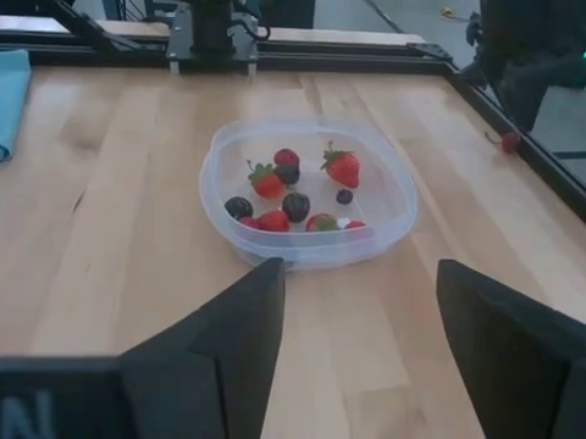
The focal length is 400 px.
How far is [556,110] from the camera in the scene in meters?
2.446

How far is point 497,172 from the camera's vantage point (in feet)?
1.447

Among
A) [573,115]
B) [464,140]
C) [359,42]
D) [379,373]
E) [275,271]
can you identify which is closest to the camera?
[275,271]

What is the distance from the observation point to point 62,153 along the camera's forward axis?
1.329 ft

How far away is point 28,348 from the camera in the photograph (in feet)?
0.881

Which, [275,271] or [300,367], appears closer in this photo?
[275,271]

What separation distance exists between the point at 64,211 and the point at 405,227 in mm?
290

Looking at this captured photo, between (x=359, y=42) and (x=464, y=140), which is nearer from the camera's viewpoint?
(x=464, y=140)

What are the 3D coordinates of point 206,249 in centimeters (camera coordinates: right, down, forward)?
(-7.1, 2.5, 33.2)

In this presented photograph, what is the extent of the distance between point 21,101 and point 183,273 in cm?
30.9

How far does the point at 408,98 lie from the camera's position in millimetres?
558

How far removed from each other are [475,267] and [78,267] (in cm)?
32.5

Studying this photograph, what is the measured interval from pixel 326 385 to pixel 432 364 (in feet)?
0.256

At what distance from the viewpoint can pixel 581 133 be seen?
225.1 cm

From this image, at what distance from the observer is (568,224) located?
381 millimetres

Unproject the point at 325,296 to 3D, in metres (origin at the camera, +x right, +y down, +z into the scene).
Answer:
(0.026, 0.061, 0.310)

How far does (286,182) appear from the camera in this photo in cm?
37.3

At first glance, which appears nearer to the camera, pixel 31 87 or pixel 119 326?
pixel 119 326

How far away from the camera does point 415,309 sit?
0.303 meters

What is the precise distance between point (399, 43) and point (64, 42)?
1.679ft

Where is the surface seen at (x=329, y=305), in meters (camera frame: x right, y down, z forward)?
(0.028, 0.066, 0.305)

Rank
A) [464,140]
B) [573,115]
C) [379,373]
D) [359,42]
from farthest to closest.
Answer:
1. [573,115]
2. [359,42]
3. [464,140]
4. [379,373]

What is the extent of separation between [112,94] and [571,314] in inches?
21.19
